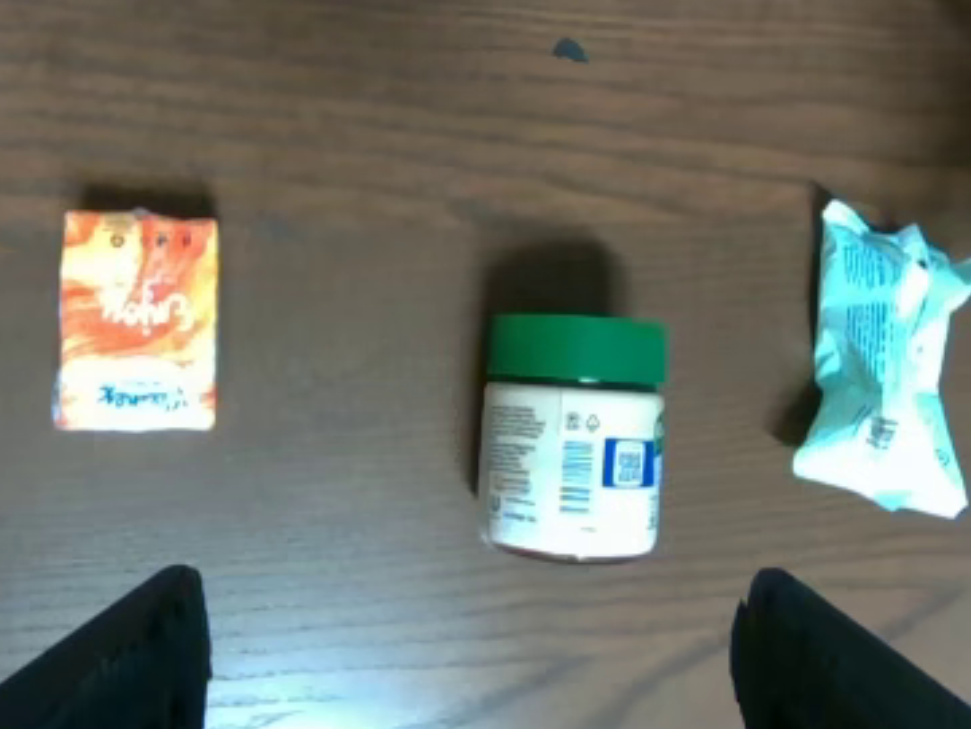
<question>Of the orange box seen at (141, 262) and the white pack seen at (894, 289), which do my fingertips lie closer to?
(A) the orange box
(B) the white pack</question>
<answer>A</answer>
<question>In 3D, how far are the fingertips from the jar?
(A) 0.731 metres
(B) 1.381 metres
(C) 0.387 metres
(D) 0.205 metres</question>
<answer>D</answer>
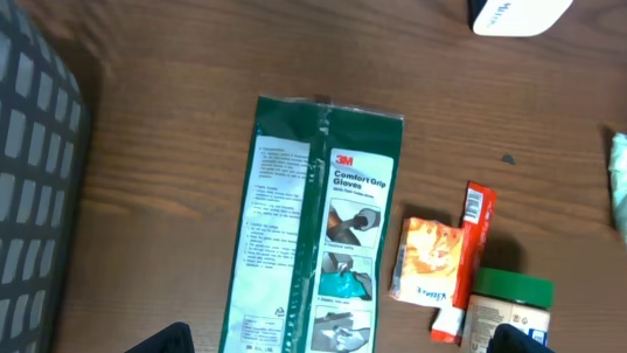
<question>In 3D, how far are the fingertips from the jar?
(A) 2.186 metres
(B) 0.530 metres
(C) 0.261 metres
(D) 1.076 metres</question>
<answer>C</answer>
